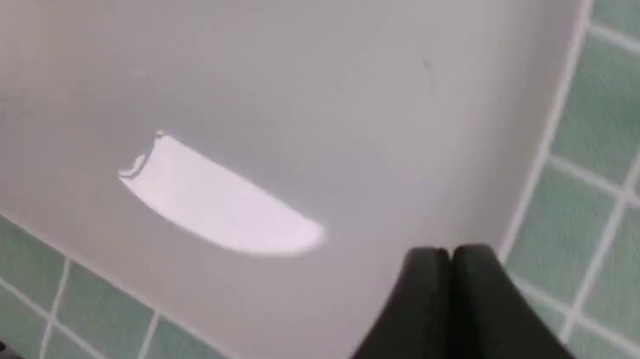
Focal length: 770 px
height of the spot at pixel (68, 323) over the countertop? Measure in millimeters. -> 0 millimetres.
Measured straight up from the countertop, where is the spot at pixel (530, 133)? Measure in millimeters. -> 16 millimetres.
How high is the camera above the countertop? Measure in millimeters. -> 243 millimetres.
